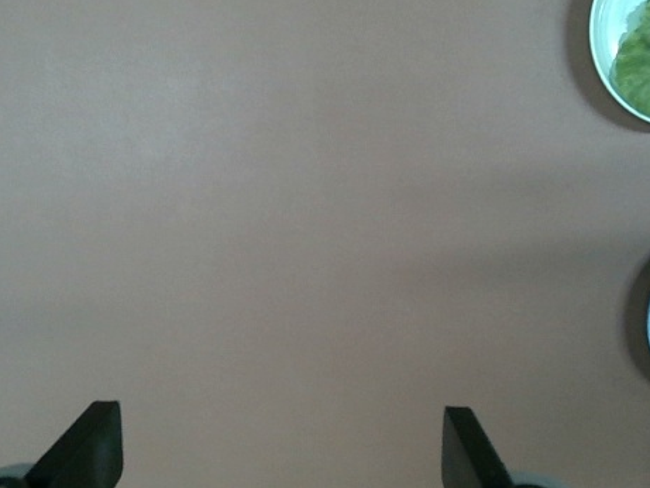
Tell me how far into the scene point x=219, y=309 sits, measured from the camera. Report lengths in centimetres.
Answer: 58 centimetres
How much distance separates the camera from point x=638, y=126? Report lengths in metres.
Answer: 0.55 metres
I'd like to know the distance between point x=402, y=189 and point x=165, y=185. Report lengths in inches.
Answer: 10 inches
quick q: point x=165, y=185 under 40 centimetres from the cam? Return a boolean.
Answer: false
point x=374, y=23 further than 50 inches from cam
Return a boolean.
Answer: false
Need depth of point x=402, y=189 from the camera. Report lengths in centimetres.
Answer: 56 centimetres
